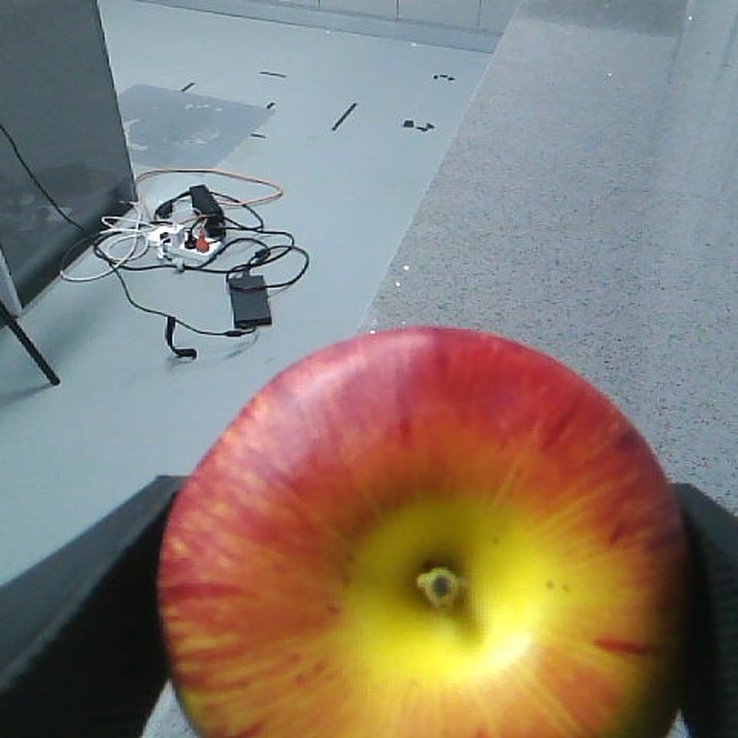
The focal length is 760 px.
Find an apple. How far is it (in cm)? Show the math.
Location: (425, 545)
Edges: (166, 532), (683, 532)
Apparent size = 683 - 166 = 517 px
Real size ≈ 6.6 cm
Distance = focal length · real size / apparent size = 760 · 6.6 / 517 = 9.7 cm
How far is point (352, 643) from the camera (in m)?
0.089
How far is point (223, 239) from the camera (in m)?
2.390
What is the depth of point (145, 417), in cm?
180.4
